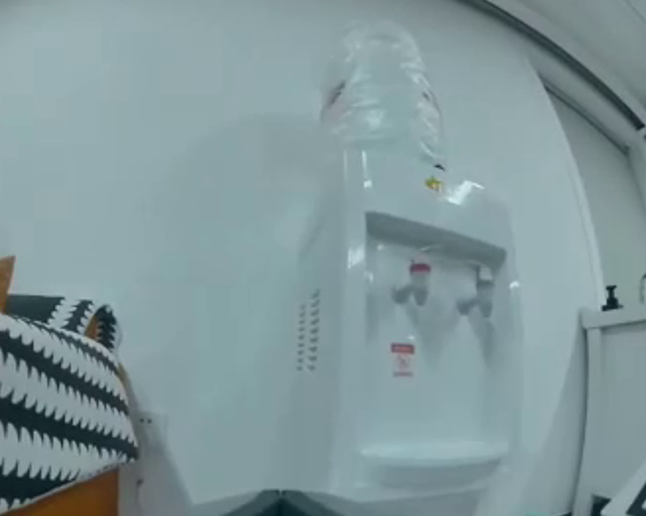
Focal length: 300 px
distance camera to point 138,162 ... 70.1 cm
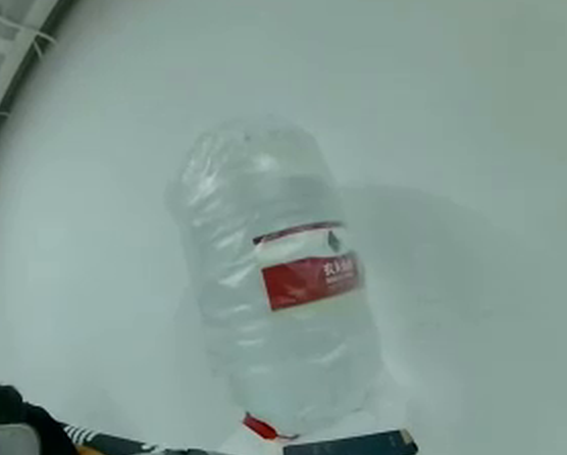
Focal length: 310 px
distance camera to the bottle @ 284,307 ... 38.4 cm
